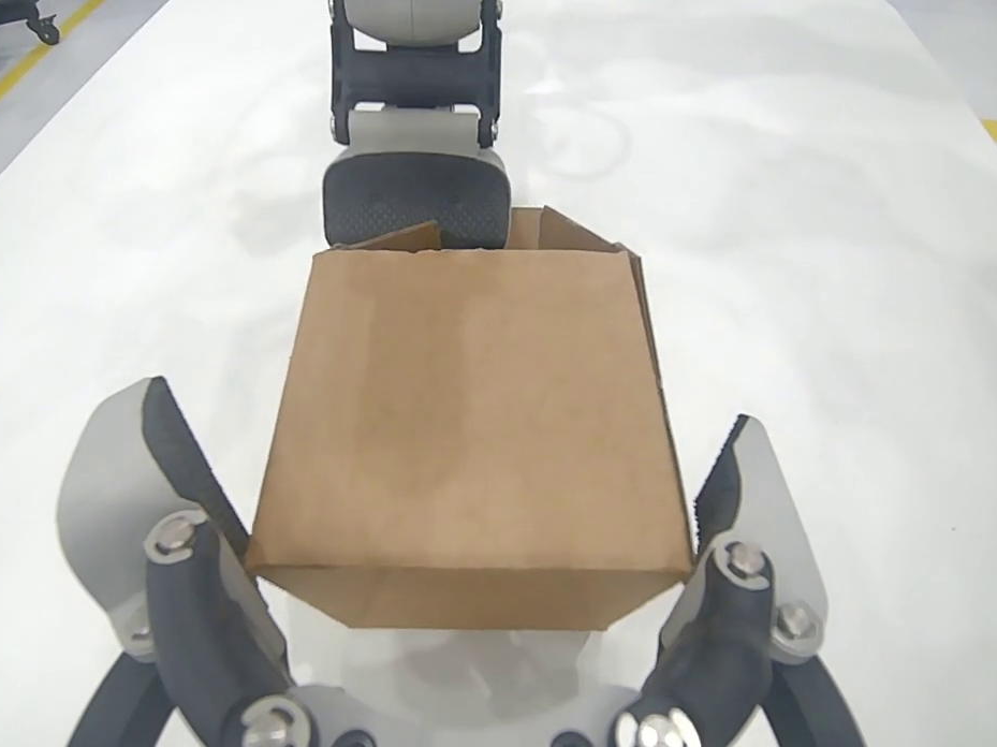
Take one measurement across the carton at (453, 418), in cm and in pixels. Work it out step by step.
True size ~ 8.0 cm
Edge pixels: (278, 416), (667, 421)
Size in pixels = sqrt((667 - 278)**2 + (421 - 416)**2) = 389 px
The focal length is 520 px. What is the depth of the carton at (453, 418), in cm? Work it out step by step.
Depth = focal length * true size / size in pixels = 520 * 8.0 / 389 = 10.7 cm
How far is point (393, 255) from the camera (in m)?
0.13
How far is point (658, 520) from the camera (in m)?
0.09
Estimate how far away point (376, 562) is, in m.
0.09
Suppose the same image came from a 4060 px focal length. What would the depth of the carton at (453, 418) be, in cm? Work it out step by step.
Depth = focal length * true size / size in pixels = 4060 * 8.0 / 389 = 83.5 cm
